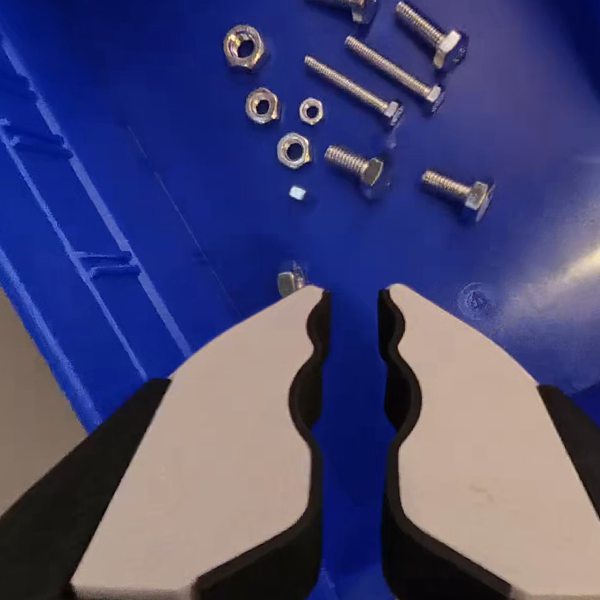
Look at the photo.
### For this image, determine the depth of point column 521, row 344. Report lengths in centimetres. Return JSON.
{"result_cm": 21.4}

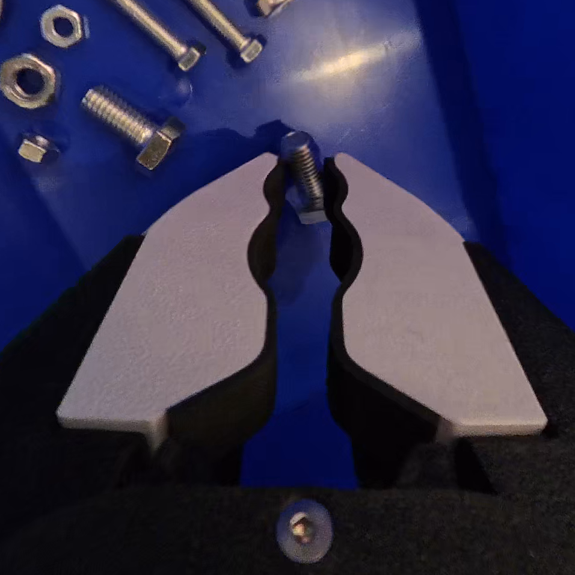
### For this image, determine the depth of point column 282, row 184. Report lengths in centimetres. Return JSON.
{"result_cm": 12.2}

